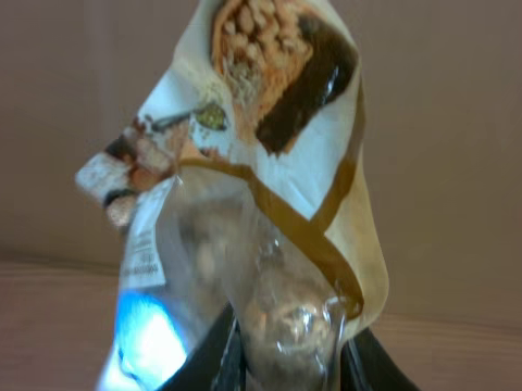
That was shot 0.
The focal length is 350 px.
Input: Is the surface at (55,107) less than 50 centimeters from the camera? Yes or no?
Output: yes
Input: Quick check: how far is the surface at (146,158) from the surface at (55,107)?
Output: about 22.9 centimeters
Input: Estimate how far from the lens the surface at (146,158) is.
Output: about 13.8 centimeters
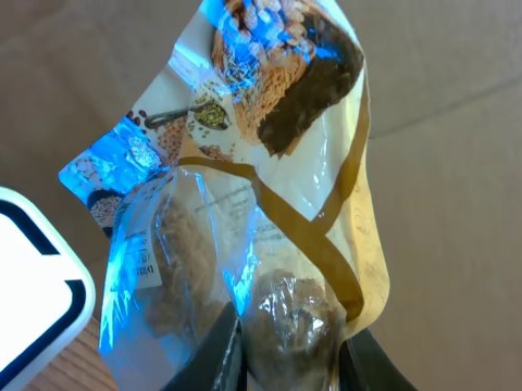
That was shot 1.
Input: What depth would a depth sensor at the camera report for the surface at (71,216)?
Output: about 26.5 centimeters
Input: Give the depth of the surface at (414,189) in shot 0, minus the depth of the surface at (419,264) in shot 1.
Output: 8.3 centimeters
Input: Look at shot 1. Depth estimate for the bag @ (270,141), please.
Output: about 10.0 centimeters
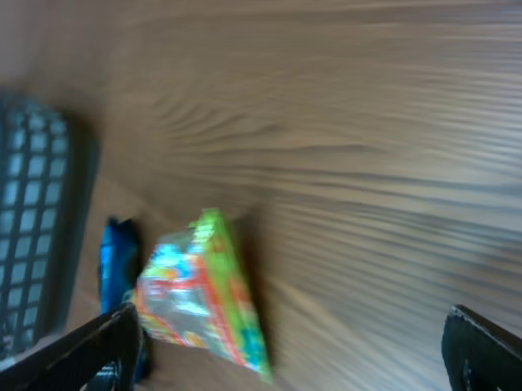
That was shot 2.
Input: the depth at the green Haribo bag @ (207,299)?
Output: about 27.3 centimeters
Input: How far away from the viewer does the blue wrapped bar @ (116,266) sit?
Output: about 38.9 centimeters
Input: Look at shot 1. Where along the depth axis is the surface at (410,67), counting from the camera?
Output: about 19.4 centimeters
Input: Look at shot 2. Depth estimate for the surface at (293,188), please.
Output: about 27.8 centimeters
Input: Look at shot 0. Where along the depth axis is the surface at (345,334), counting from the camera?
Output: about 7.4 centimeters
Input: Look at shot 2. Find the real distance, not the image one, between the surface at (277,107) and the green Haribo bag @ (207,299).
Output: about 16.3 centimeters
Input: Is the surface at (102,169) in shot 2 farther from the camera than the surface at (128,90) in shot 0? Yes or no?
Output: yes
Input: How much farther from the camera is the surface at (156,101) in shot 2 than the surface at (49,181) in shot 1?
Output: 16.0 centimeters
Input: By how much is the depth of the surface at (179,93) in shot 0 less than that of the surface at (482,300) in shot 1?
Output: 16.2 centimeters
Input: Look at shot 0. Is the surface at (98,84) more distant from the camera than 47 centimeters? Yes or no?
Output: no
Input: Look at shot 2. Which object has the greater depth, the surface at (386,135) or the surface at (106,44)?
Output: the surface at (106,44)
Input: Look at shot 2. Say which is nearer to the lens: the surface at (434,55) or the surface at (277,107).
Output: the surface at (434,55)
